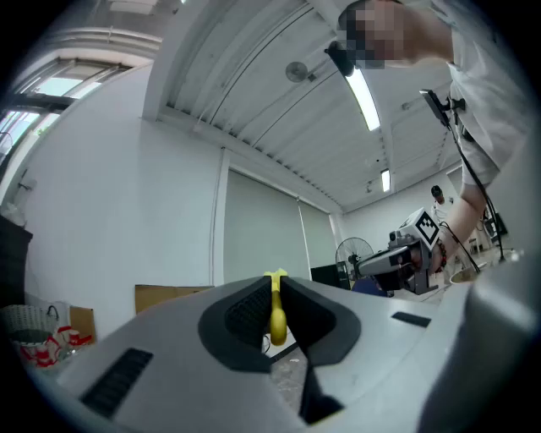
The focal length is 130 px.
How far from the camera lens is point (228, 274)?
1.342 meters

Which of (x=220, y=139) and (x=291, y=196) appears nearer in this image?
(x=220, y=139)

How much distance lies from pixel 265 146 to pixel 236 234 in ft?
5.073

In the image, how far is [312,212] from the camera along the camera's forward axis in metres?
3.434

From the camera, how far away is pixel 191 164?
1.252 metres

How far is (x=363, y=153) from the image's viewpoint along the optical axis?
7.368 feet

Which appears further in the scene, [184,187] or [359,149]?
[359,149]

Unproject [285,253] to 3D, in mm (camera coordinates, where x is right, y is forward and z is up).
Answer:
(207, 2116, -654)

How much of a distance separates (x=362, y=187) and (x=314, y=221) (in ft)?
6.480

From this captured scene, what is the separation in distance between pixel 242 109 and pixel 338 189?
10.669 ft

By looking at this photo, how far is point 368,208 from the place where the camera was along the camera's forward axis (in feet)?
13.403

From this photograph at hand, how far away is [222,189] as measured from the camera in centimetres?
142.0

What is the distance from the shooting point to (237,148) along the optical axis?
1.775 meters

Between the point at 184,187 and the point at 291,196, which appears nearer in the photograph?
the point at 184,187

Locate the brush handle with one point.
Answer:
(276, 315)

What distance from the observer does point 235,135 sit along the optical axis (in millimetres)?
1763

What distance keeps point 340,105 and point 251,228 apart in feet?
7.336

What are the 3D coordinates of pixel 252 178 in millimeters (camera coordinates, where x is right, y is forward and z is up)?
(-366, 2176, 653)
